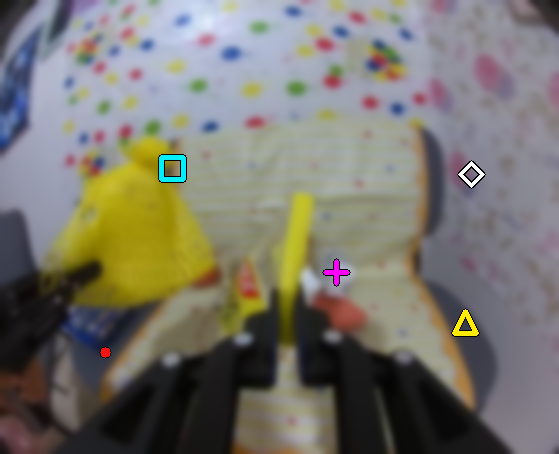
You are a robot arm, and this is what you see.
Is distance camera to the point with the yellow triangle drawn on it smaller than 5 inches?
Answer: No
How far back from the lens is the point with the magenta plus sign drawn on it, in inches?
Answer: Approximately 15.7 inches
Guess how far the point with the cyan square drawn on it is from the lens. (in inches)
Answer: Approximately 19.7 inches
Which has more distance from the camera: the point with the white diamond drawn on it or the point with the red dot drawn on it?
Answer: The point with the white diamond drawn on it
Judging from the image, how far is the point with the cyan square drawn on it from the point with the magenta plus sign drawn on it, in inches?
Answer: Approximately 17.4 inches
